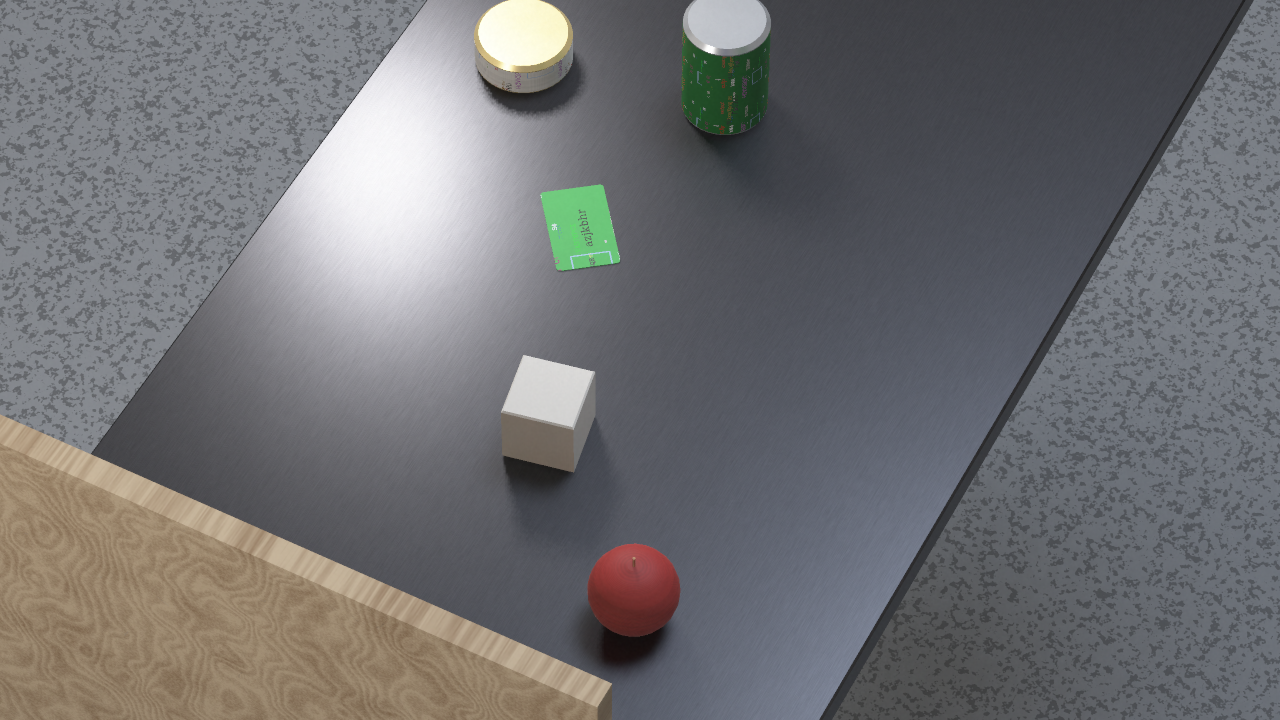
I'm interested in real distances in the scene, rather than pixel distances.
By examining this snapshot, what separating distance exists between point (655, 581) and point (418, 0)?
1.81 meters

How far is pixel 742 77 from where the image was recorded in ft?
12.19

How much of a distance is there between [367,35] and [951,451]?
1669 millimetres

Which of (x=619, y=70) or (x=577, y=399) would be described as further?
(x=619, y=70)

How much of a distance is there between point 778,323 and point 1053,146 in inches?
12.02

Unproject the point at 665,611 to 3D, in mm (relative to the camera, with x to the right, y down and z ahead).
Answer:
(20, 195, 3428)

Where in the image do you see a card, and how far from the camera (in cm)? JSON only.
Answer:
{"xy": [580, 228], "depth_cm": 371.2}

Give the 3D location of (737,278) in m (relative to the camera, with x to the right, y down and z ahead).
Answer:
(0.081, -0.068, 3.681)

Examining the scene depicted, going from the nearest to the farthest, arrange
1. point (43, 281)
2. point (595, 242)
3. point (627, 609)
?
point (627, 609) → point (595, 242) → point (43, 281)

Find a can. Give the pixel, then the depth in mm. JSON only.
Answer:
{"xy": [725, 64], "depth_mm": 3698}

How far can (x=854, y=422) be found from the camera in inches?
141.39

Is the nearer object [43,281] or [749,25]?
[749,25]

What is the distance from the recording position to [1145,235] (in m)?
4.91

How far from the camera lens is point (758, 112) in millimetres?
3768

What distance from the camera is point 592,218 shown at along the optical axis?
3718 millimetres

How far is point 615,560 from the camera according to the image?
3.43m

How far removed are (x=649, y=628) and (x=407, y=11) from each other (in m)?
1.80

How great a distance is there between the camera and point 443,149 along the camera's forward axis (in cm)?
376.5

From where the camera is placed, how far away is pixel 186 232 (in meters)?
4.90
